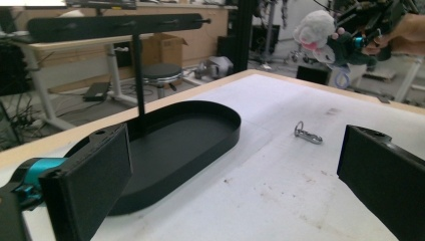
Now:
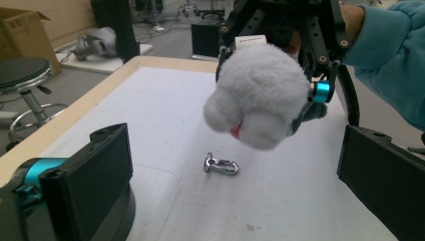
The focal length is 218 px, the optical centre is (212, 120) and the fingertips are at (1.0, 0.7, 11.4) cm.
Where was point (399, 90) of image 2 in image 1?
out of view
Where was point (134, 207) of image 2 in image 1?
[239, 136]
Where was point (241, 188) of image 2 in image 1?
[321, 151]
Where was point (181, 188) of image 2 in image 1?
[273, 138]
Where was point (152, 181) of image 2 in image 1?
[253, 130]
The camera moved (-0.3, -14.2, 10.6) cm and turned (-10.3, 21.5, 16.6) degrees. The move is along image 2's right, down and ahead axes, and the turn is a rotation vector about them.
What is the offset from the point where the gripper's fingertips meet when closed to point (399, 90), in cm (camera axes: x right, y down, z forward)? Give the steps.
Match in image 1: out of view, so can't triangulate
Depth by eye ~ 26.1 cm
Right of the camera ~ 22.6 cm
Down from the camera ~ -3.6 cm
Offset = (right, down, depth) - fingertips = (22.6, -3.6, 26.1) - (1.0, 0.7, 11.4) = (21.6, -4.3, 14.7) cm
If I closed now, would that point be between the fingertips? no
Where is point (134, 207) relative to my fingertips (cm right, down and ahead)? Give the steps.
Match in image 1: (239, 136)
Lens distortion: small
With the camera's turn undone = (239, 136) rotated by (10.3, -21.5, -16.6) degrees = (154, 100)
Shift in y = 100 - 207 = -107 px
Pixels from centre = 100 - 120 = -20 px
Depth = (focal length * move down - pixels from centre * move ahead) / shift = (218 * (-14.2) - (-20) * 10.6) / (-107) = (-3095.6 - (-212)) / (-107) = -2883.6 / (-107) = 26.9 cm
Right of the camera = (x - centre x) * depth / focal length = (134 - 212) * 26.9 / 218 = -9.6 cm
Down from the camera = (y - centre y) * depth / focal length = (207 - 120) * 26.9 / 218 = 10.7 cm
Offset = (right, down, depth) - fingertips = (-9.6, 10.7, 26.9) - (1.0, 0.7, 11.4) = (-10.6, 10.0, 15.5) cm
If I closed now, would that point be between the fingertips? no
